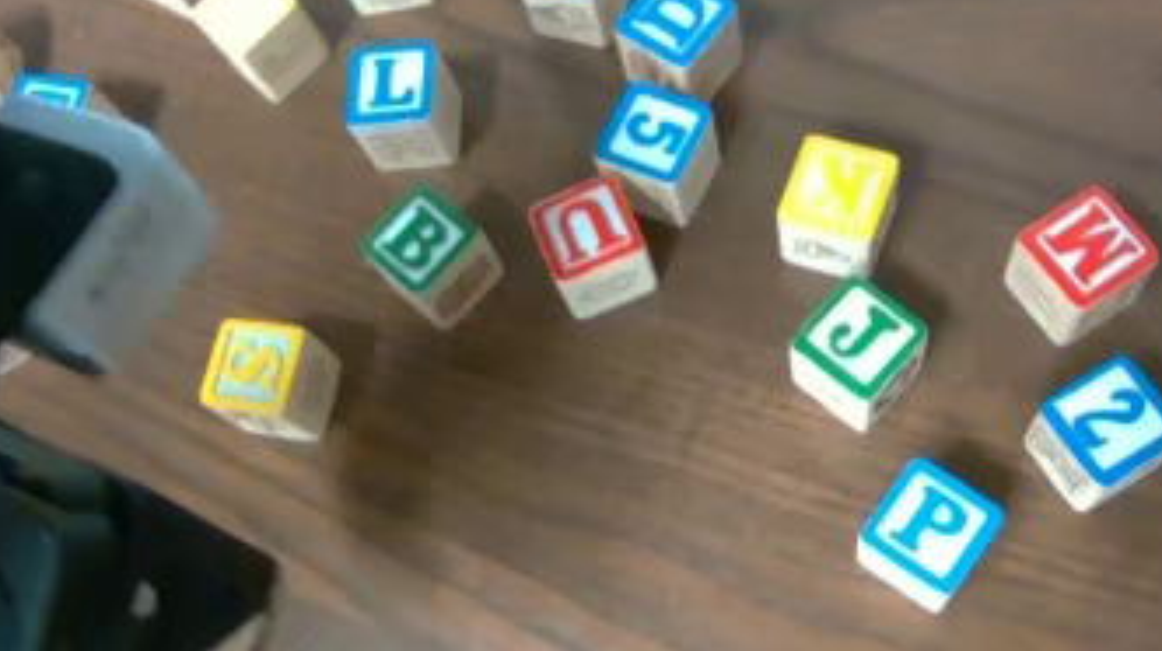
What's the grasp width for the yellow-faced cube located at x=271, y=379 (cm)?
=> 3.9 centimetres
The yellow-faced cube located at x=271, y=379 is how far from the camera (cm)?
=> 36.1 centimetres
